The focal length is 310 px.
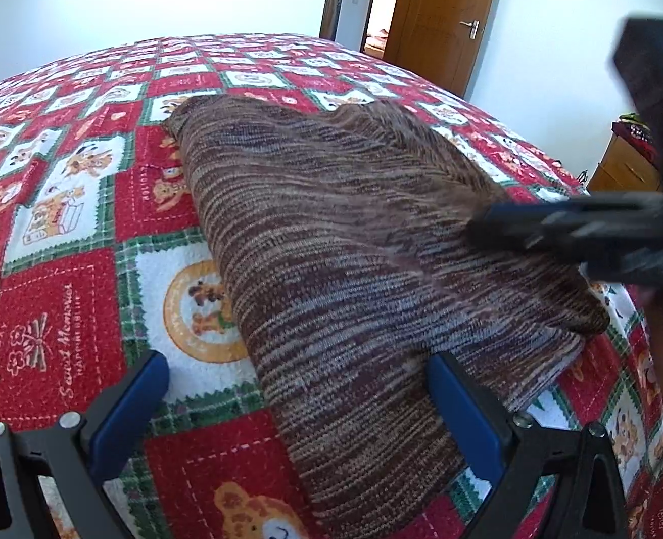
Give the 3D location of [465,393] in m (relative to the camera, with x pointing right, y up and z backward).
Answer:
(0.044, -0.040, -0.088)

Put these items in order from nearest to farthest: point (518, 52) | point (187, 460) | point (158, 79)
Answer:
point (187, 460) < point (158, 79) < point (518, 52)

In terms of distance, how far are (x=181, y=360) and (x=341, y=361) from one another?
0.216 feet

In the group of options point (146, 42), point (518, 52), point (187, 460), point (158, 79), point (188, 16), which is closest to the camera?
point (187, 460)

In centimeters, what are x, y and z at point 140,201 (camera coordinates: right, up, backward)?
(-11.6, 4.2, -16.0)

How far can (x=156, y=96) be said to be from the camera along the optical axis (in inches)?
10.20

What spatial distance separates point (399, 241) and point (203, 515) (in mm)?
155

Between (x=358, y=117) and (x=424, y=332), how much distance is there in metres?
0.196

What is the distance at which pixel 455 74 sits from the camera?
1923 mm

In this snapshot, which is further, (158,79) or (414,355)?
(158,79)

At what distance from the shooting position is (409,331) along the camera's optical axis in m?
0.122

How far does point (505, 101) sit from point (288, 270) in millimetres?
2411

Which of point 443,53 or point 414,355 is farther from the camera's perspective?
point 443,53

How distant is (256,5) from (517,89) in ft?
6.126

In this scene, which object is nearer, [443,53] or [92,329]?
[92,329]

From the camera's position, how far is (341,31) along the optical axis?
319.7cm

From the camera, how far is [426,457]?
0.096m

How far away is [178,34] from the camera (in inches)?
51.82

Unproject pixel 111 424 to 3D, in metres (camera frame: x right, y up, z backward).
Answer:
(-0.060, -0.044, -0.062)

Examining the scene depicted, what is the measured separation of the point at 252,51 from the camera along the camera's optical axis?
48.7 cm

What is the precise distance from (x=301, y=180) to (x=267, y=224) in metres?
0.052

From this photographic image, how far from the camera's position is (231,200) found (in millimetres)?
138

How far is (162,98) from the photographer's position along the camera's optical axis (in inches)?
10.02
